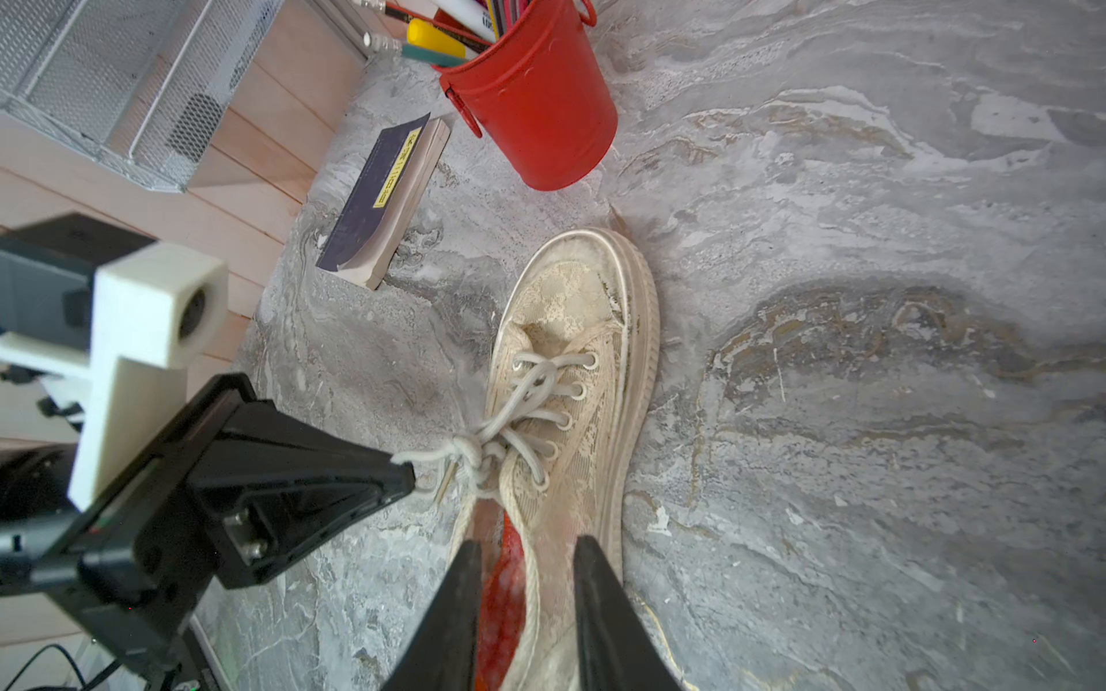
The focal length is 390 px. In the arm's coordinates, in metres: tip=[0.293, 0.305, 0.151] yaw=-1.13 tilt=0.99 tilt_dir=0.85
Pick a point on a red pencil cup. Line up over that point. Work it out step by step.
Red pencil cup: at (527, 90)
Going straight down, the gripper lands at: (533, 561)
Gap right in the picture ~ -0.034 m
Gap up in the picture ~ 0.243 m
Picture right, in the arm's axes = (cos(yaw), sin(yaw)) = (cos(-1.13), sin(-1.13)) = (0.427, -0.904)
Picture up, in the arm's axes = (-sin(yaw), cos(yaw)) = (0.904, 0.427)
Move = gap right * picture right + gap up * picture up = -0.034 * (0.427, -0.904) + 0.243 * (0.904, 0.427) = (0.205, 0.134) m
Goal = tip + move = (0.293, 0.305) + (0.205, 0.134) = (0.498, 0.439) m
Length of the move = sqrt(0.205**2 + 0.134**2) = 0.245 m
Lined up already (within 0.02 m)? 0.245 >= 0.02, so no
